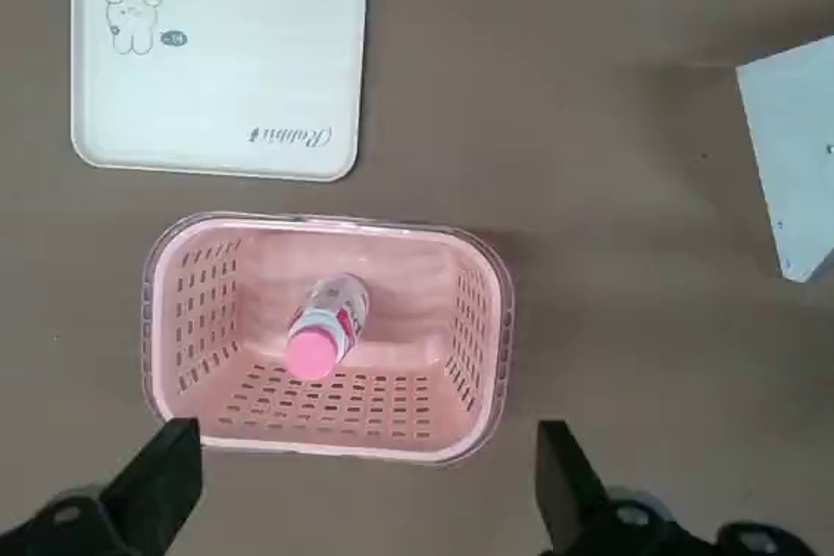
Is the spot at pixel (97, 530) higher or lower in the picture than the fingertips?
Lower
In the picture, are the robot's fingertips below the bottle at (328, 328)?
Yes
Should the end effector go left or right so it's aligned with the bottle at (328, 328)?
Left
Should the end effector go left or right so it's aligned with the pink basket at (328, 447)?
Left
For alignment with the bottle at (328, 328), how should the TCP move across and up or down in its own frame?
Left 5.5 cm, down 5.3 cm
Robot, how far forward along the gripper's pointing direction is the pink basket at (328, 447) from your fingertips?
30.6 cm
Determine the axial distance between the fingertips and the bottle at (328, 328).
28.8 cm
